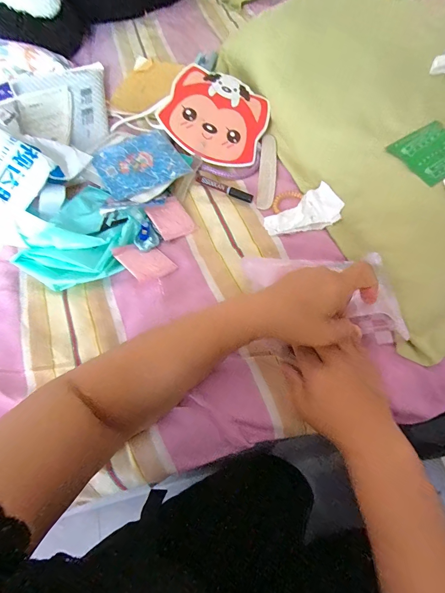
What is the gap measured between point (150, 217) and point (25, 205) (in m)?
0.159

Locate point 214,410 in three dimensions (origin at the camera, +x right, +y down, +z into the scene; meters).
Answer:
(-0.009, 0.121, 0.321)

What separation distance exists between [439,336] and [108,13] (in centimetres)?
99.5

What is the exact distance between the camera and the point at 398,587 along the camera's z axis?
23.2 centimetres

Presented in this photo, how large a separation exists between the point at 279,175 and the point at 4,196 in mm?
388

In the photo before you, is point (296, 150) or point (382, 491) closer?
point (382, 491)

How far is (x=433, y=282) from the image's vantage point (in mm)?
345

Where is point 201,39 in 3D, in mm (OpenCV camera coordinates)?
(-49, -591, 752)

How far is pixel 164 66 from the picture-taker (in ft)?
2.294

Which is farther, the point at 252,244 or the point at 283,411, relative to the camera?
the point at 252,244

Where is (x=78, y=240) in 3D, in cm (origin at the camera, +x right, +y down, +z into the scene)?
(-18.8, -7.2, 41.1)

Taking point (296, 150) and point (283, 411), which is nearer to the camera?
point (283, 411)

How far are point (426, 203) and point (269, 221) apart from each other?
0.188 meters

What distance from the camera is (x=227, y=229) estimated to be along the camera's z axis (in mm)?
453

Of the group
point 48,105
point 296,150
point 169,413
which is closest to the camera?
point 169,413

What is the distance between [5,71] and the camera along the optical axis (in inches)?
25.19

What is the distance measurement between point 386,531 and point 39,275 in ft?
1.536

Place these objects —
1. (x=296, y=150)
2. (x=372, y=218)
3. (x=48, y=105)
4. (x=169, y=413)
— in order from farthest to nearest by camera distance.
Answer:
(x=48, y=105)
(x=296, y=150)
(x=372, y=218)
(x=169, y=413)

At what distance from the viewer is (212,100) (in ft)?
1.730

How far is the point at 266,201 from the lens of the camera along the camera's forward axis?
48.6 cm

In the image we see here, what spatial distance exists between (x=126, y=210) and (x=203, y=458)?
0.328m

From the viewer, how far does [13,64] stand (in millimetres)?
636

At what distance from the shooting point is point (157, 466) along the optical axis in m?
0.310
